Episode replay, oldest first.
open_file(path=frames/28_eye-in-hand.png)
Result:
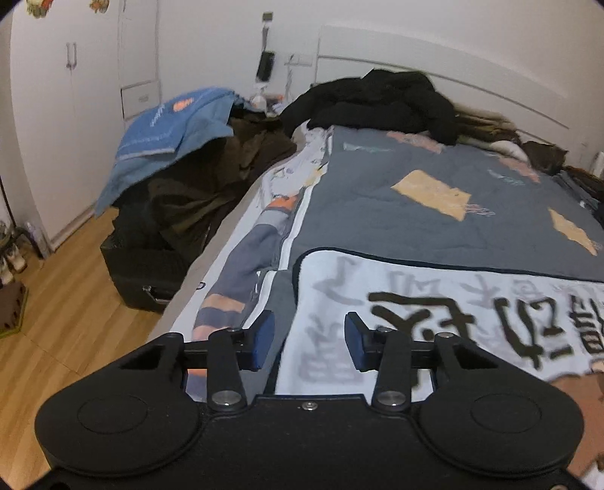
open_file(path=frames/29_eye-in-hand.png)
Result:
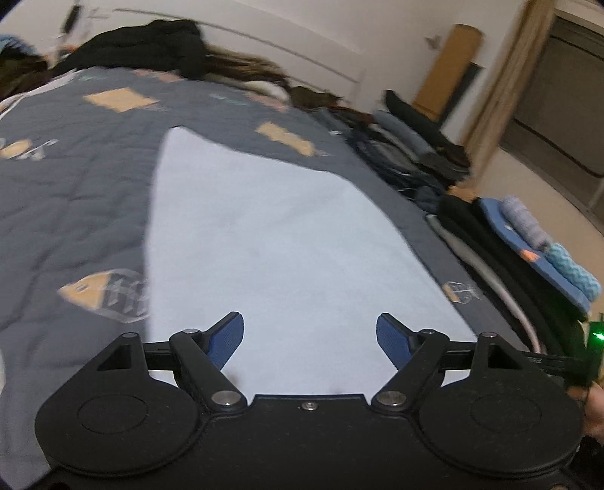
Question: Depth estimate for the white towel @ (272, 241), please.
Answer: 0.344 m

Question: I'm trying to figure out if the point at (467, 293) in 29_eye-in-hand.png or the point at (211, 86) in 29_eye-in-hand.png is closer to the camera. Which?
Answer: the point at (467, 293) in 29_eye-in-hand.png

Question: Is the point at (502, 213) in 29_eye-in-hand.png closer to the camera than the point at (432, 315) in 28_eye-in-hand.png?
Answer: no

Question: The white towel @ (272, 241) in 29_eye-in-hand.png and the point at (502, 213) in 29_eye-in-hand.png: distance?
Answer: 0.576 m

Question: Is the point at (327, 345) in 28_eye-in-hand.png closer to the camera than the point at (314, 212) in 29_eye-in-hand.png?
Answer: yes

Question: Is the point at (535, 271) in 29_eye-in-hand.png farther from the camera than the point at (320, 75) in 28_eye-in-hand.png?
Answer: no

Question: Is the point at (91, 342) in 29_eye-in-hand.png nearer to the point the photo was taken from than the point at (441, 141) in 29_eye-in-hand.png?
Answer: yes

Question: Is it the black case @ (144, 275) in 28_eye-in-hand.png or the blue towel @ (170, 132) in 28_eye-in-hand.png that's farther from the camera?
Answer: the black case

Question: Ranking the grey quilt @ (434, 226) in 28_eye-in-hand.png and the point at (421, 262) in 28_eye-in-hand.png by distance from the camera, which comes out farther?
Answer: the grey quilt @ (434, 226) in 28_eye-in-hand.png

